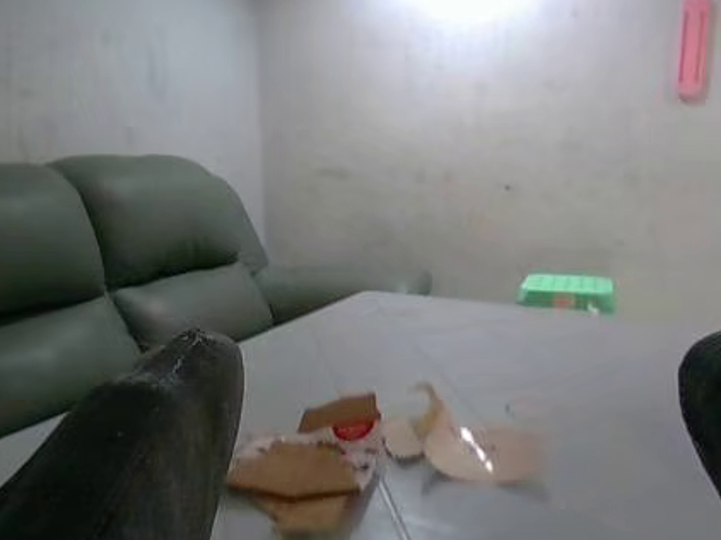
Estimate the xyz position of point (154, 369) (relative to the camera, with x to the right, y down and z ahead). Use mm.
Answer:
(-25, 12, 85)

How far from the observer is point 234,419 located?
10.0cm

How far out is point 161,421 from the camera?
0.07 metres

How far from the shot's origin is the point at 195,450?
82 millimetres

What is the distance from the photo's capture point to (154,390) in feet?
0.25

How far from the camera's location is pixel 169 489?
0.07 meters

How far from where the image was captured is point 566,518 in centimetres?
42.1

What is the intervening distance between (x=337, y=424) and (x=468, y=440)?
10.6cm

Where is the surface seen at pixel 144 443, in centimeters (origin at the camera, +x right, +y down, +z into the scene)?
(-2.2, 1.8, 7.0)

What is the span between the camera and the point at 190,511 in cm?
8.0

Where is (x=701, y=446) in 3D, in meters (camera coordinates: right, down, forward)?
(0.048, 0.025, 0.093)

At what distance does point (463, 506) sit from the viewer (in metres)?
0.44

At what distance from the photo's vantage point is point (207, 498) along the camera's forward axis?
87 millimetres
